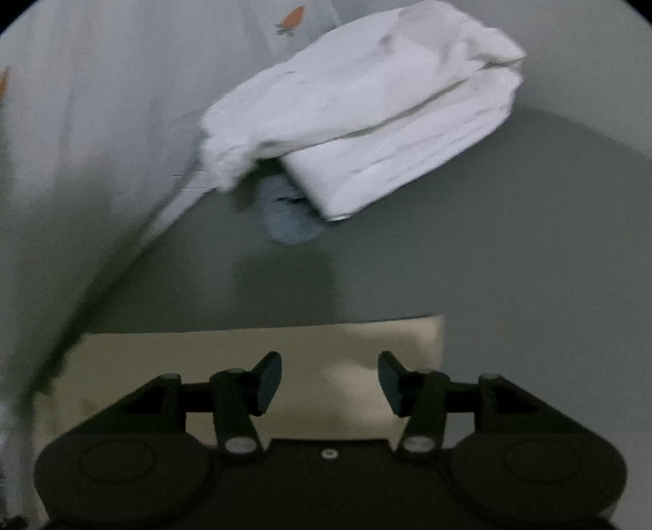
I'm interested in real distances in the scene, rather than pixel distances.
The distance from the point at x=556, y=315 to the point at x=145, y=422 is 203mm.
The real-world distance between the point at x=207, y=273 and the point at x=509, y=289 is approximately 305mm.
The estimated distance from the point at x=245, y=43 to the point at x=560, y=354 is 538mm.
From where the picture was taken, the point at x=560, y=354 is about 133mm away.
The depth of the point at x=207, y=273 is 331mm.
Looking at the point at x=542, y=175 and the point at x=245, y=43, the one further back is the point at x=245, y=43.
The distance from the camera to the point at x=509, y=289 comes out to 173mm.
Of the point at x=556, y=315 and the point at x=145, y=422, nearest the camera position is the point at x=145, y=422.
